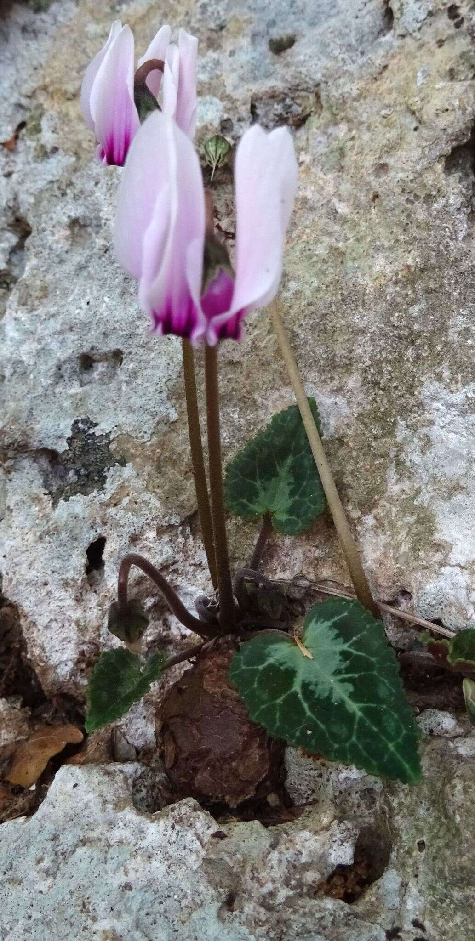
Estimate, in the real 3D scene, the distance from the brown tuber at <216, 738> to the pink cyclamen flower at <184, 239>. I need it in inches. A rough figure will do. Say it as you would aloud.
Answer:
three inches
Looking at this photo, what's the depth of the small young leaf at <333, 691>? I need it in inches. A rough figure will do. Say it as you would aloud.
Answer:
five inches
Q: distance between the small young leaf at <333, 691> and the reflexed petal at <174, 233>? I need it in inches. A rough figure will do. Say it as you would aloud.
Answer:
three inches
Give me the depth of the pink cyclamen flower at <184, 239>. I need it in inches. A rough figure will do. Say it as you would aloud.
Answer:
four inches
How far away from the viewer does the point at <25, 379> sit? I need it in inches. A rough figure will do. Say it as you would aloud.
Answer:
seven inches
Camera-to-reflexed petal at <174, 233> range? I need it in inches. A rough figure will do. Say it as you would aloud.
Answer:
four inches
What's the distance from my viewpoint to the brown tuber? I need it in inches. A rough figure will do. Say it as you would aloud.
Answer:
five inches
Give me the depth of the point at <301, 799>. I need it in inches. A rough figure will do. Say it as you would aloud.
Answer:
five inches
